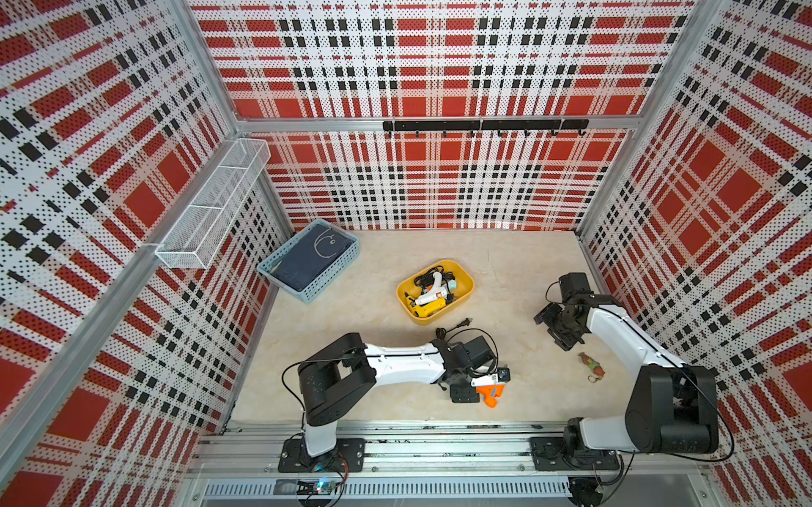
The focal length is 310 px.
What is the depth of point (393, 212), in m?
1.237
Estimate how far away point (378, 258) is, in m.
1.155
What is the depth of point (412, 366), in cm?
54.4
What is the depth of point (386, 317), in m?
0.986
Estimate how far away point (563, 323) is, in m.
0.755
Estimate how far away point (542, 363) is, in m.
0.890
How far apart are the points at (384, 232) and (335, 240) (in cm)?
24.1
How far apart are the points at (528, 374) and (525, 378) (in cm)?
1.4
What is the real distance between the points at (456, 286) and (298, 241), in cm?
58.8
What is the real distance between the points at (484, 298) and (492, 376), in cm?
33.9
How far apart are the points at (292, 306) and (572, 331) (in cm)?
84.1
